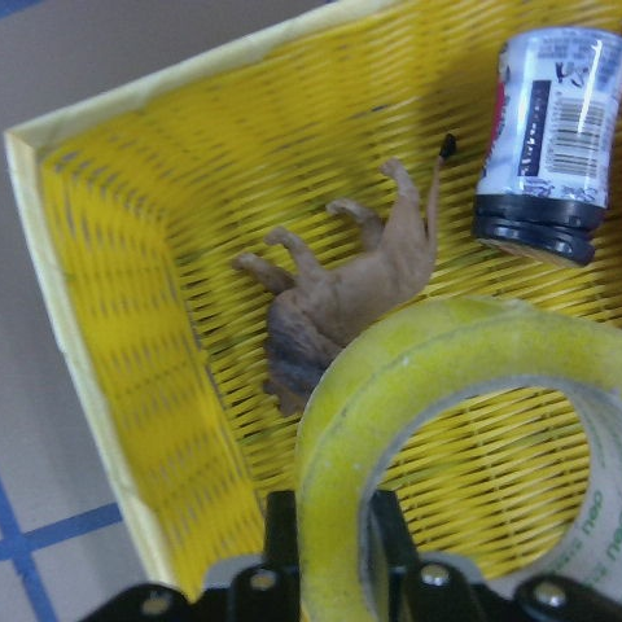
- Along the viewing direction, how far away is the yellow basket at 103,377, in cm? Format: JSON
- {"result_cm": 22.4}
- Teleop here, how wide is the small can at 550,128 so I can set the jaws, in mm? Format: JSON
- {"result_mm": 43}
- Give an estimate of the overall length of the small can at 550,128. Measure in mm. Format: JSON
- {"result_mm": 83}
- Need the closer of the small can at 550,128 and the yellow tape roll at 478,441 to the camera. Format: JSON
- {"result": "small can"}
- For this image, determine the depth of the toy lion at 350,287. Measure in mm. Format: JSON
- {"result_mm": 242}
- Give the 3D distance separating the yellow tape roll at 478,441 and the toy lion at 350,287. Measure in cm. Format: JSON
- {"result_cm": 9.9}
